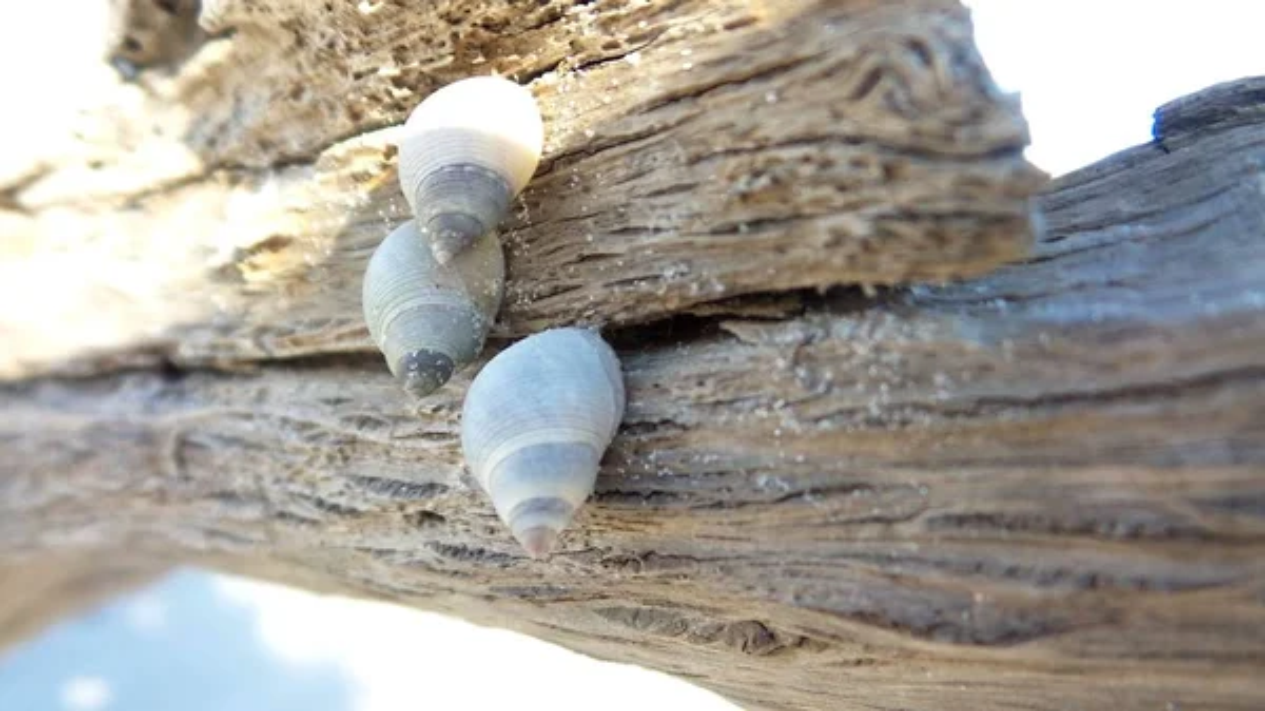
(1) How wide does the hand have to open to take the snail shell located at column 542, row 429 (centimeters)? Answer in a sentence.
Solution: The span of the snail shell located at column 542, row 429 from edge to edge is 1.1cm.
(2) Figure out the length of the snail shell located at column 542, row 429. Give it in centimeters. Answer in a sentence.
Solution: In the real world, the longest dimension of the snail shell located at column 542, row 429 is about 1.7cm.
